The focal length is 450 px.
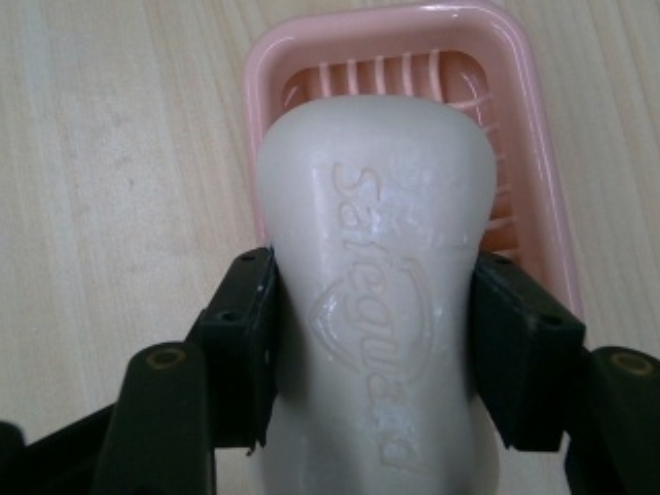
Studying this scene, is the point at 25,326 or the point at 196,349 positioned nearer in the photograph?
the point at 196,349

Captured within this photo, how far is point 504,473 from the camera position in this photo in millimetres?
148

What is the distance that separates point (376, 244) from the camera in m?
0.071

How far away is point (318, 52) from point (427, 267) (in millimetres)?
88

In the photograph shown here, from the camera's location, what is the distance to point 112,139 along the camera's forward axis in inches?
6.29

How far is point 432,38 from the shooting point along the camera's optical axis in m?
0.134

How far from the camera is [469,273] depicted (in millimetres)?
77

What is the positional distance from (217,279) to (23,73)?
0.105 m

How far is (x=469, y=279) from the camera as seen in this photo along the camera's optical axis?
7.7 cm

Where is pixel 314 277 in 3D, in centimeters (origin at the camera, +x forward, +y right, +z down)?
(7.2, -0.3, 0.5)

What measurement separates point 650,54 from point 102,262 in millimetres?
213

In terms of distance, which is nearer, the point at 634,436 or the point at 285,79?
the point at 634,436

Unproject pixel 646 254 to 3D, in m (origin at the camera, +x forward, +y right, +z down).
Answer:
(0.159, 0.112, 0.003)

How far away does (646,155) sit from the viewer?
6.39 inches

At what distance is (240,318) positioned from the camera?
0.210ft

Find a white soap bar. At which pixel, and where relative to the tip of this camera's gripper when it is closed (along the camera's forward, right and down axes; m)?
(374, 300), offset (-0.042, -0.001, 0.002)

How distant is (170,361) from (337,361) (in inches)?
0.96

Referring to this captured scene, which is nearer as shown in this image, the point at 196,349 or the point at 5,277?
the point at 196,349

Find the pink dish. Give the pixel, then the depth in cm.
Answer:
[516, 124], 13.3 cm
